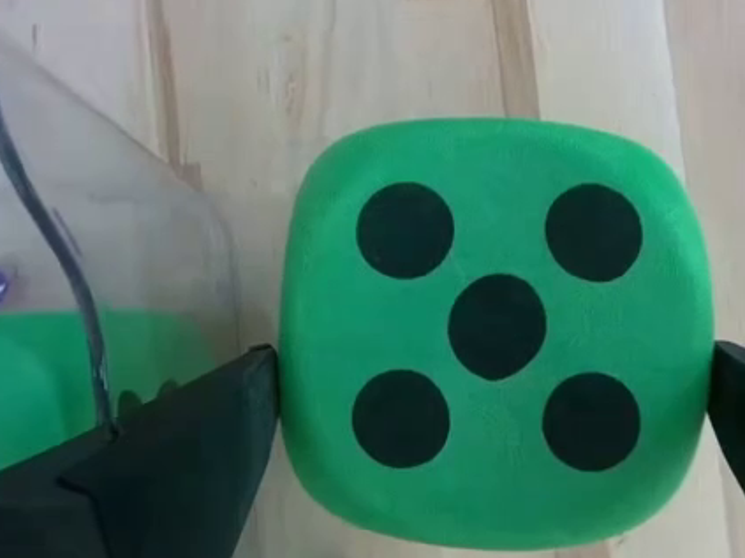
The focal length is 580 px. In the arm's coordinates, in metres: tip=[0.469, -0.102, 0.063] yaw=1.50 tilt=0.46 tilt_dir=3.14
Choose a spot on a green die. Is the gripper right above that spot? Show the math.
Green die: pixel (497, 330)
Spot straight below the gripper: (504, 381)
Error right in the picture ≈ -0.002 m
Error up in the picture ≈ 0.009 m
Picture right, in the arm's axes = (cos(yaw), sin(yaw)) = (cos(1.50), sin(1.50)) = (0.071, 0.997)
Picture up, in the arm's axes = (-sin(yaw), cos(yaw)) = (-0.997, 0.071)
Move = error right × picture right + error up × picture up = -0.002 × (0.071, 0.997) + 0.009 × (-0.997, 0.071) = (-0.009, -0.001) m
Target = tip + move = (0.469, -0.102) + (-0.009, -0.001) = (0.460, -0.103) m
Distance to move = √((-0.009)² + (-0.001)²) = 0.009 m
Lined up (within 0.02 m)? 0.009 < 0.02, so yes
